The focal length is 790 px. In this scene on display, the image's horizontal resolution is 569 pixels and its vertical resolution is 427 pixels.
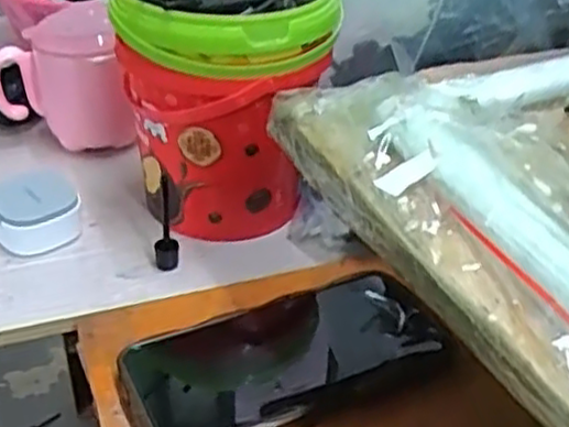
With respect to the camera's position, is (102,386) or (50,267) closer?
(102,386)

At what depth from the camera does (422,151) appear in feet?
1.04

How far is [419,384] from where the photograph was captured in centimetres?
41.2

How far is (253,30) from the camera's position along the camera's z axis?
0.42 metres

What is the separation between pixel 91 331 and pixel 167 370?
151mm

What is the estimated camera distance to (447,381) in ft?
1.35

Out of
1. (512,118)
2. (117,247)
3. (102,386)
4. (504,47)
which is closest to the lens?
(512,118)

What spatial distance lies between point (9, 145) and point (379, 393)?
35.3 centimetres

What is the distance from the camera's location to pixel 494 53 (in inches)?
17.50

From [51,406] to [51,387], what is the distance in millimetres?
38

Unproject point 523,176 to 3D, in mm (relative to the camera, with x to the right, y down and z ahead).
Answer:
(90, -14, 302)

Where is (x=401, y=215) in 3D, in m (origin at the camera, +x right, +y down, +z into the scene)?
(0.044, 0.001, 0.300)

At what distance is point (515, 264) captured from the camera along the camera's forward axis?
0.27 meters

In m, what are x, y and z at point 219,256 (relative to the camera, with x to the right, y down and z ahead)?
(-0.041, 0.027, 0.494)

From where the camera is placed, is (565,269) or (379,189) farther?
(379,189)

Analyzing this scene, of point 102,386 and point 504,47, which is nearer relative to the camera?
point 102,386

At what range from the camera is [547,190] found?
0.982 feet

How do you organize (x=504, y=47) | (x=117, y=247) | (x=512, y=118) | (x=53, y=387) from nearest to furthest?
(x=512, y=118)
(x=504, y=47)
(x=117, y=247)
(x=53, y=387)

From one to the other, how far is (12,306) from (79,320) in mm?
40

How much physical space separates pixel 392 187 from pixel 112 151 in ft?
1.10

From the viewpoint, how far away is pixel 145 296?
0.46 m

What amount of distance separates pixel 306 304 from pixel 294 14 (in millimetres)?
220

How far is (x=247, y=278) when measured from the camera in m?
0.47
